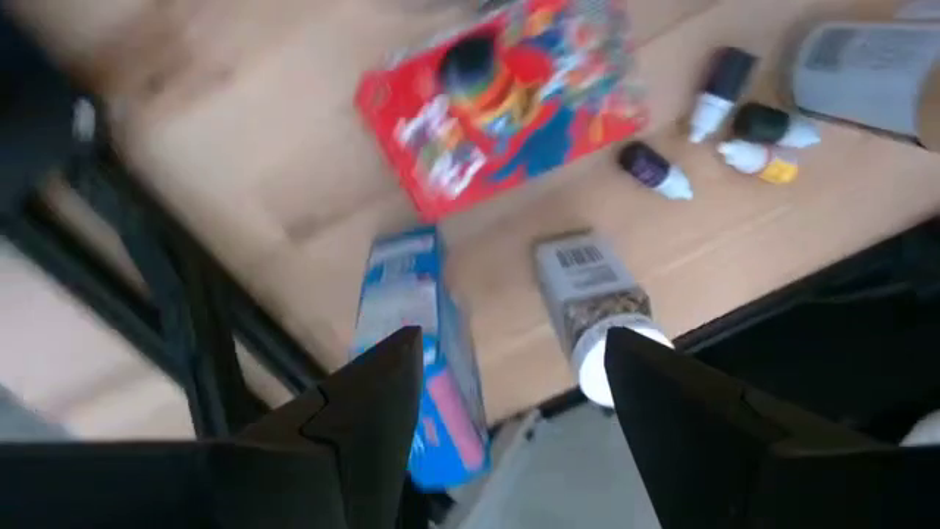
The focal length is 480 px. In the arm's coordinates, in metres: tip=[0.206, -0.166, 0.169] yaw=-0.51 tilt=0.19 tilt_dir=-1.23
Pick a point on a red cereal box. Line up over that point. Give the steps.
Red cereal box: at (494, 105)
Going straight down, the gripper lands at: (453, 176)
Error right in the picture ~ 0.020 m
Error up in the picture ~ 0.034 m
Picture right, in the arm's axes = (cos(yaw), sin(yaw)) = (cos(-0.51), sin(-0.51)) = (0.873, -0.488)
Picture up, in the arm's axes = (-sin(yaw), cos(yaw)) = (0.488, 0.873)
Move = error right * picture right + error up * picture up = 0.020 * (0.873, -0.488) + 0.034 * (0.488, 0.873) = (0.034, 0.020) m
New position = tip + move = (0.206, -0.166) + (0.034, 0.020) = (0.240, -0.146) m
Distance to move = sqrt(0.034**2 + 0.020**2) = 0.039 m
Lined up before moving (within 0.02 m)? 0.039 >= 0.02, so no
